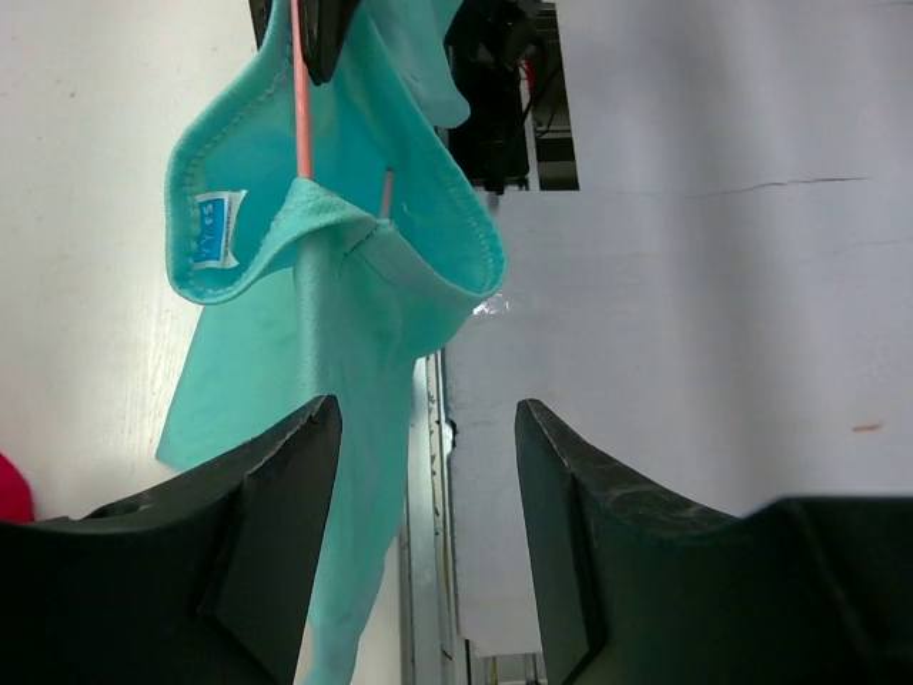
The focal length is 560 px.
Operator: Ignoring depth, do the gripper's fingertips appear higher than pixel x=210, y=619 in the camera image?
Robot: Yes.
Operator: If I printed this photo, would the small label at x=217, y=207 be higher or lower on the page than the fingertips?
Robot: In the photo, the small label at x=217, y=207 appears higher than the fingertips.
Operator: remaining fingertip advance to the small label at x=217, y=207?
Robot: 6.1 cm more.
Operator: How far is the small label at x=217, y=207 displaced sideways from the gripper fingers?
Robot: Just about 6.6 cm left.
